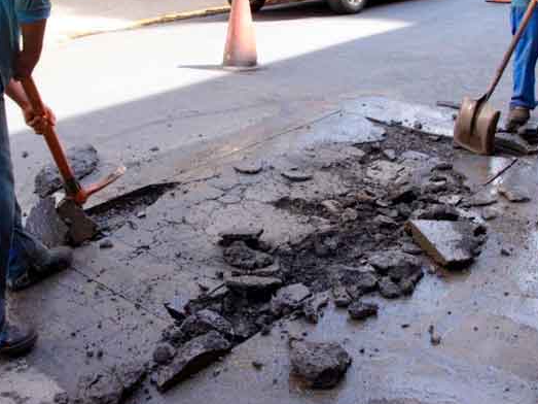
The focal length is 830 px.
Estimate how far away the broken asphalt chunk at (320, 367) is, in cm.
297.7
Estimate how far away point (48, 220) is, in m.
4.082
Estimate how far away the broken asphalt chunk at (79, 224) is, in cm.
408.6
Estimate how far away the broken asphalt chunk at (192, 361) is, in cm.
303.9
